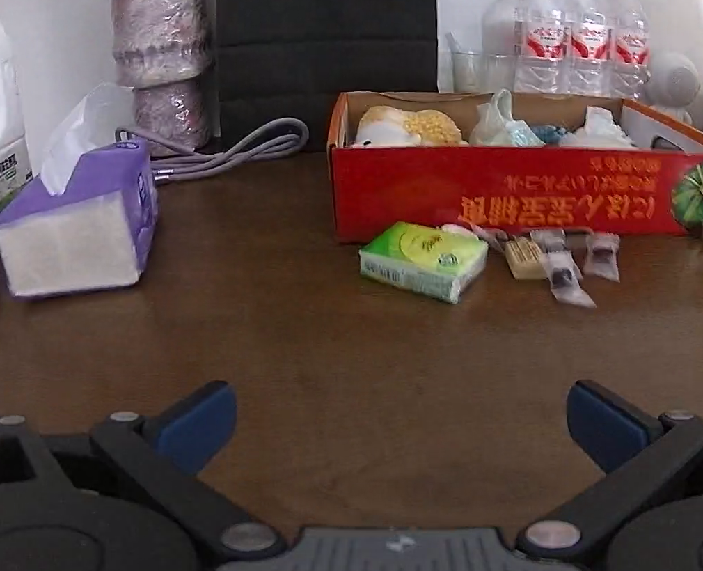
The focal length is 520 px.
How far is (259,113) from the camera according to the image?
567 mm

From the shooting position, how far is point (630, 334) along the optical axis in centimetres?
25.2

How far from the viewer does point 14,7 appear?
1.962 feet

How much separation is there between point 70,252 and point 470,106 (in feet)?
1.35

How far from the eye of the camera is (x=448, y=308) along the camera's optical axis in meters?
0.29

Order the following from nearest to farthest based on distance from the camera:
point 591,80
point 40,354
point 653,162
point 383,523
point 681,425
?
1. point 681,425
2. point 383,523
3. point 40,354
4. point 653,162
5. point 591,80

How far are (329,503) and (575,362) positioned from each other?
0.14 metres

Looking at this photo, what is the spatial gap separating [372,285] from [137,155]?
0.20 m

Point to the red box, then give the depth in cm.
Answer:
[534,194], 33.8 cm

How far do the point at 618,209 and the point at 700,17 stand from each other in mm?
504

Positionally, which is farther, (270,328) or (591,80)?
(591,80)

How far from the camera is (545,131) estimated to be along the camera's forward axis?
48.6 cm

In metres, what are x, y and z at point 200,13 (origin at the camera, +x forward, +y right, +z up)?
(0.545, -0.190, 0.321)

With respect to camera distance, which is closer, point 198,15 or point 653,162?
point 653,162

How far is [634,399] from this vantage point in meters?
0.21

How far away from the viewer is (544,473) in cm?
18.3

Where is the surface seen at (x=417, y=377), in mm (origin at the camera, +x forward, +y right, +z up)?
(240, 31, -43)

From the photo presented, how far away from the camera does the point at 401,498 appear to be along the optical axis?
181 millimetres
